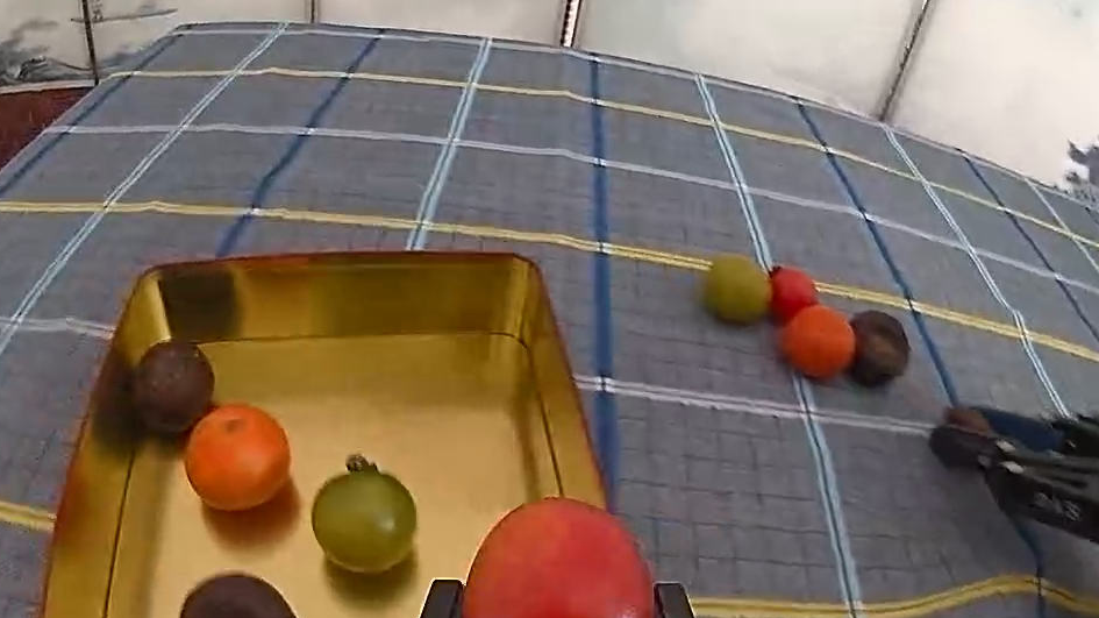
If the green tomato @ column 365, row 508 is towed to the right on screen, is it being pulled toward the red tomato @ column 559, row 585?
yes
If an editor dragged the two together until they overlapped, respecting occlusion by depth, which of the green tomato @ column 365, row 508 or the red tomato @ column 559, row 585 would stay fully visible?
the red tomato
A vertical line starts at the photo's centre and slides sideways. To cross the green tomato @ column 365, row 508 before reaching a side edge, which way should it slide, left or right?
left
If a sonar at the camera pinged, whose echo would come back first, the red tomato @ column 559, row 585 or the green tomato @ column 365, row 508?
the red tomato
